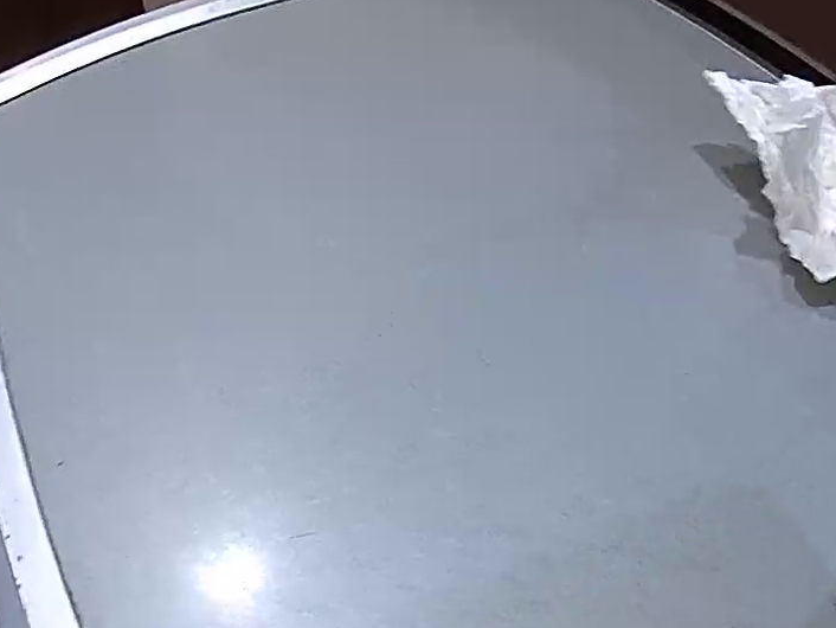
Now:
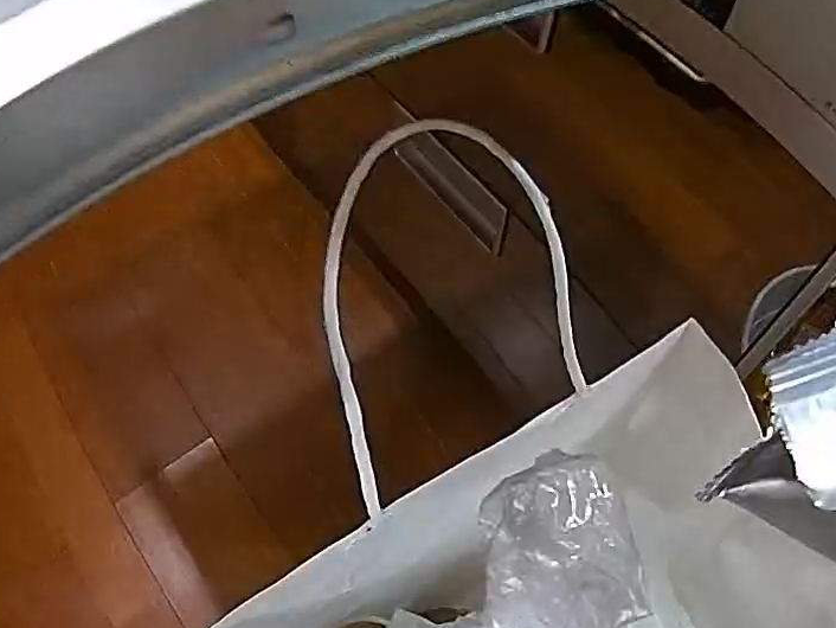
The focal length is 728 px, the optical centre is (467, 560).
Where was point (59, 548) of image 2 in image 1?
out of view
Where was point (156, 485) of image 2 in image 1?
out of view
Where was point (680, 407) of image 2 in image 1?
out of view
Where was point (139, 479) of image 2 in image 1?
out of view
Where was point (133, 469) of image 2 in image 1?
out of view
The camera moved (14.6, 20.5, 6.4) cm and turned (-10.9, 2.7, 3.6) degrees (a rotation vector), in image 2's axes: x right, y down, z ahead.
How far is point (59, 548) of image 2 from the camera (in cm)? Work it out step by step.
In image 1: out of view, so can't triangulate
Depth by eye ≈ 74.5 cm
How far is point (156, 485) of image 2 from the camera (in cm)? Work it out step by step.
In image 1: out of view, so can't triangulate
Depth by eye ≈ 77.4 cm
